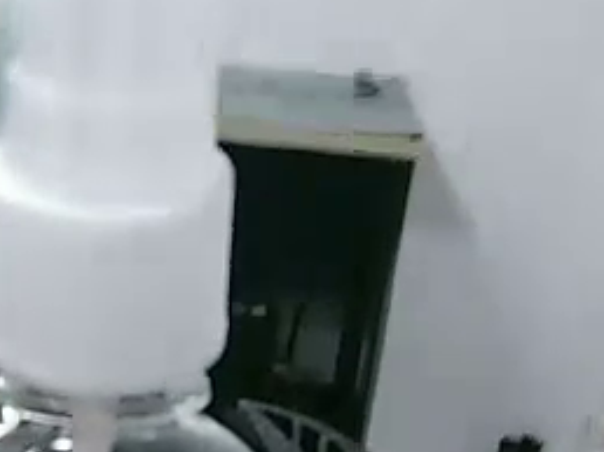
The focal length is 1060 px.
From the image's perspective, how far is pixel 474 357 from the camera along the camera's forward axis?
1.916m

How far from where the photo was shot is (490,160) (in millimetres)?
1817

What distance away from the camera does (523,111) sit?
5.860ft

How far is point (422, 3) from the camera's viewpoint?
1797 mm

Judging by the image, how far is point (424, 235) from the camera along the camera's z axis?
1.886 m

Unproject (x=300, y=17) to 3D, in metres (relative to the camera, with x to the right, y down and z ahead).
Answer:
(-0.003, -0.354, 1.832)

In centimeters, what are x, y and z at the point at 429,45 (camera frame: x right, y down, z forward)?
(20.7, -29.7, 180.8)

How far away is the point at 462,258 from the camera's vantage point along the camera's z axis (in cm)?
187.7

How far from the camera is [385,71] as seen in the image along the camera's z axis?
1.831 m

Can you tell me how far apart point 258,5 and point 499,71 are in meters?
0.413

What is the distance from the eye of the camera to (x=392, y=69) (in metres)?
1.829

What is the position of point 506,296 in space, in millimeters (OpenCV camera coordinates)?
(344, 120, 1874)

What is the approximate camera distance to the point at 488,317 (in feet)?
6.195

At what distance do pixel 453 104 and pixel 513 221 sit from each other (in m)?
0.220
